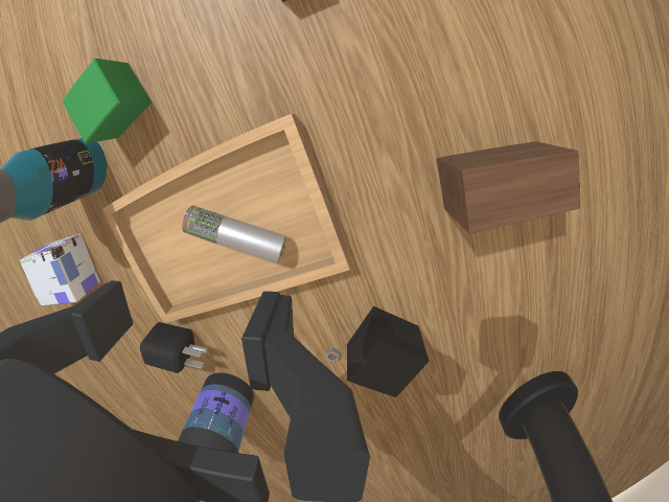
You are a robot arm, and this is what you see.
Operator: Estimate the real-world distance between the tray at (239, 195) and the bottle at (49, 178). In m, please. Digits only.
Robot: 0.125
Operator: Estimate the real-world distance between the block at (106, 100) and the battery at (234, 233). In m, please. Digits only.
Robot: 0.114
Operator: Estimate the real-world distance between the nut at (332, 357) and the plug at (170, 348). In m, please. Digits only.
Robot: 0.126
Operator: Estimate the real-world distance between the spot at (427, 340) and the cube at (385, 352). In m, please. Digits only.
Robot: 0.060
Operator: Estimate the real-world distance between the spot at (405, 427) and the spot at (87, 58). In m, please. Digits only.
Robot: 0.424
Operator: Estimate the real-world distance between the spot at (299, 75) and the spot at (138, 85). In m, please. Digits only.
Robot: 0.108
